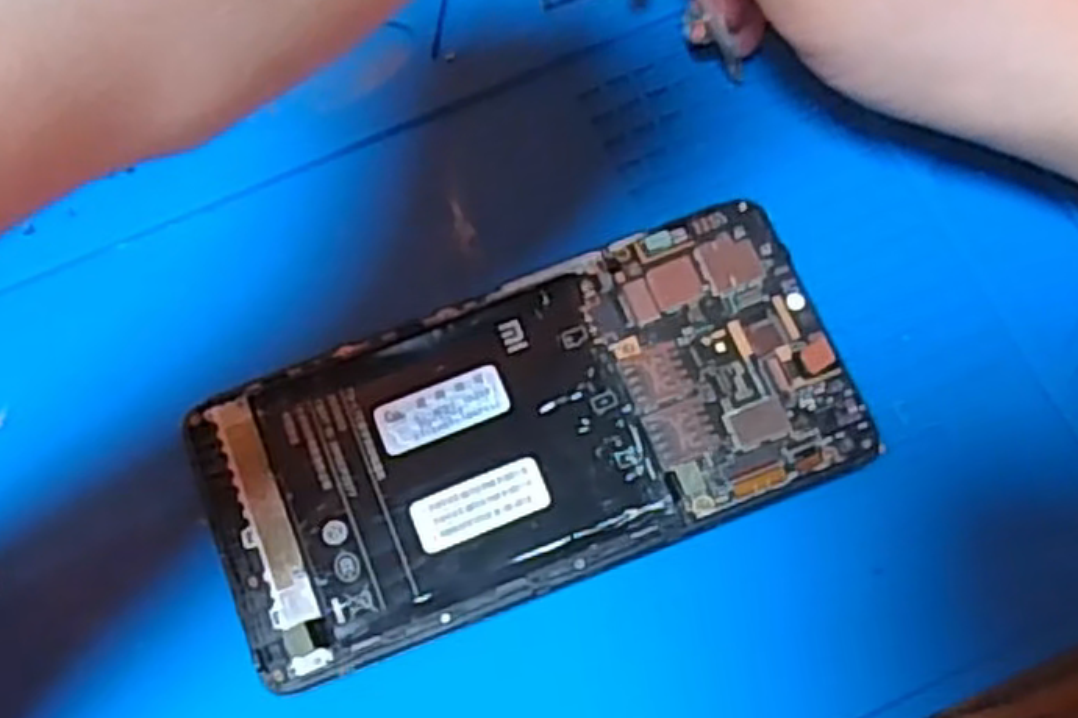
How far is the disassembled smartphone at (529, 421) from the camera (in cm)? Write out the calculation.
Edges: (219, 562), (825, 328)
True size across the view ~ 15.1 cm
Size in the image = sqrt((825 - 219)**2 + (562 - 328)**2) = 650 px
Focal length ~ 1080 px
Distance = focal length * true size / size in the image = 1080 * 15.1 / 650 = 25.1 cm
